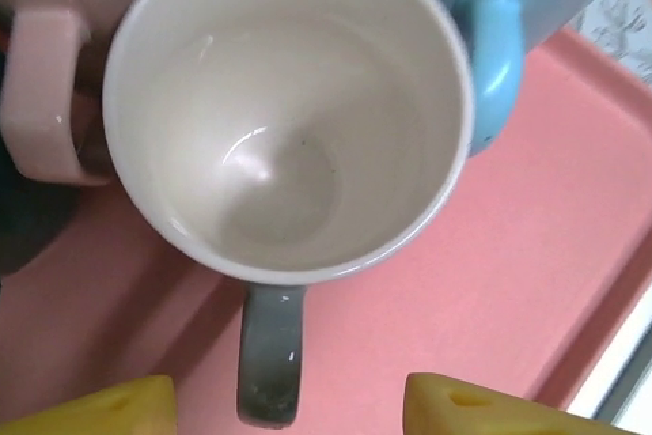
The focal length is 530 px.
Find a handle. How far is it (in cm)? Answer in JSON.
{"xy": [270, 343], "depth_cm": 12.4}
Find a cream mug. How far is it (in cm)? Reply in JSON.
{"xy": [290, 109], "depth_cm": 15.7}
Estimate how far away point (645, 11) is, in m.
0.239
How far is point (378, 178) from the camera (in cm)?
14.2
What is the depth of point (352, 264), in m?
0.107
